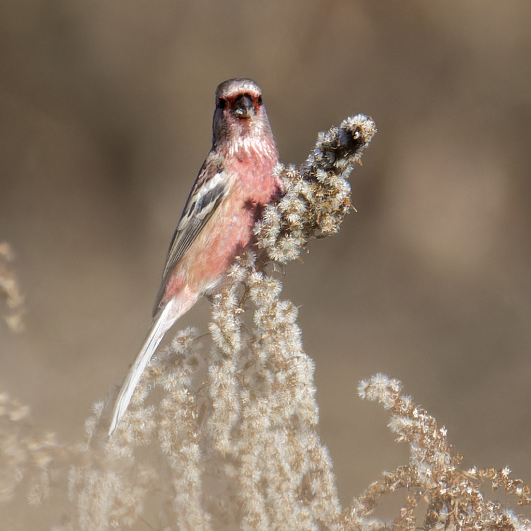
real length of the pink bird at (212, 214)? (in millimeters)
146

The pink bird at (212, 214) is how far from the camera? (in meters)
0.345

